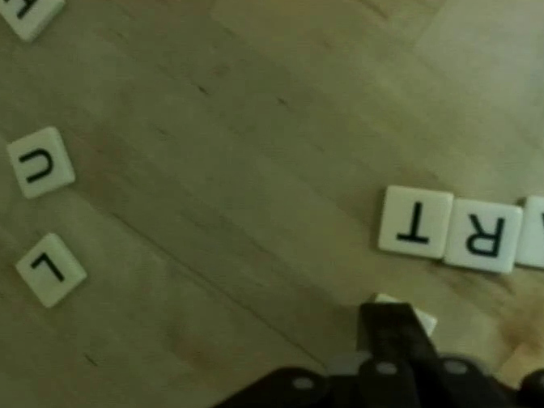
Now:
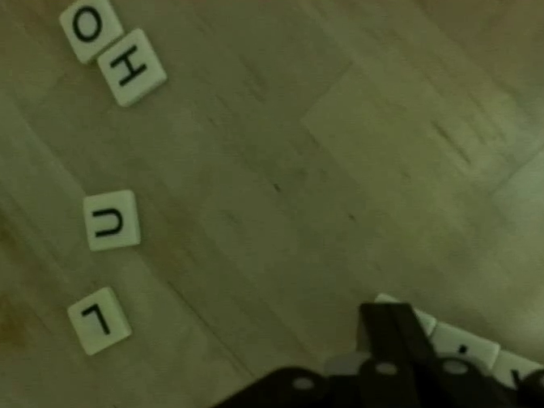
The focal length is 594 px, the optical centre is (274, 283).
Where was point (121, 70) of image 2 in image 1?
[16, 2]
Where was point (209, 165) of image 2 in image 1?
[128, 82]
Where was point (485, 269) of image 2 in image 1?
[424, 122]
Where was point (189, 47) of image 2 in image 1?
out of view
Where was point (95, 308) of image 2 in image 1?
[43, 258]
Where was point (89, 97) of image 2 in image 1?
out of view
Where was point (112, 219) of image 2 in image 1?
[41, 161]
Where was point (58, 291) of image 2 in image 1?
[2, 250]
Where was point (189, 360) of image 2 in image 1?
[150, 289]
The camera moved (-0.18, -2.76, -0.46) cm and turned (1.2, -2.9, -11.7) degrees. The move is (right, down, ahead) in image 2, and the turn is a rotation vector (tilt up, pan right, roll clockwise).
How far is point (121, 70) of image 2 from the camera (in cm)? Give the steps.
Match in image 1: (16, 2)
Lens distortion: small
Corrected for the turn = (16, 2) rotated by (-1.2, 2.9, 11.7) degrees = (112, -20)
Shift in y = -20 - 70 = -90 px
Pixels from centre = -20 - 283 = -303 px
Depth = (focal length * move down - pixels from centre * move ahead) / shift = (594 * (-2.76) - (-303) * (-0.46)) / (-90) = (-1639.44 - 139.38) / (-90) = -1778.82 / (-90) = 19.8 cm
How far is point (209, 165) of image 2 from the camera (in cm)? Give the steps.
Match in image 1: (128, 82)
Lens distortion: small
Corrected for the turn = (128, 82) rotated by (-1.2, 2.9, 11.7) degrees = (202, 76)
Shift in y = 76 - 165 = -89 px
Pixels from centre = 76 - 283 = -207 px
Depth = (focal length * move down - pixels from centre * move ahead) / shift = (594 * (-2.76) - (-207) * (-0.46)) / (-89) = (-1639.44 - 95.22) / (-89) = -1734.66 / (-89) = 19.5 cm
